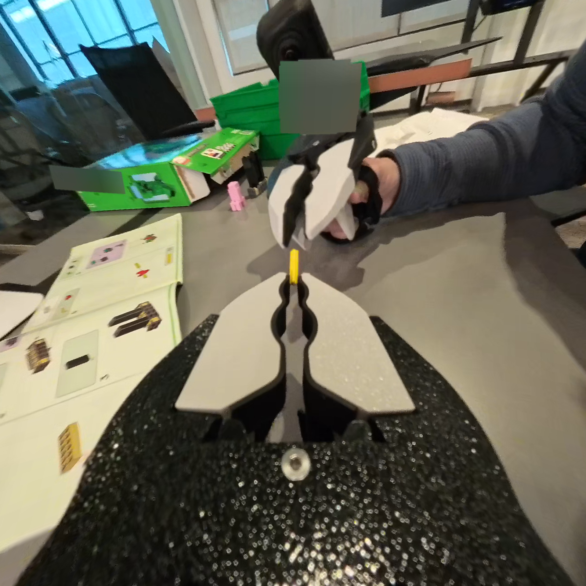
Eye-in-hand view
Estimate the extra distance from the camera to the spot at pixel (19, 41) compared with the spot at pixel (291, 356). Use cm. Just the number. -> 344.4
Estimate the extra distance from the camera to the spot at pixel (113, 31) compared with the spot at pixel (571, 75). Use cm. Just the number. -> 335.7
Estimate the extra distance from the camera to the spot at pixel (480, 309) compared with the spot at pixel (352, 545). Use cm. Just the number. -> 15.3
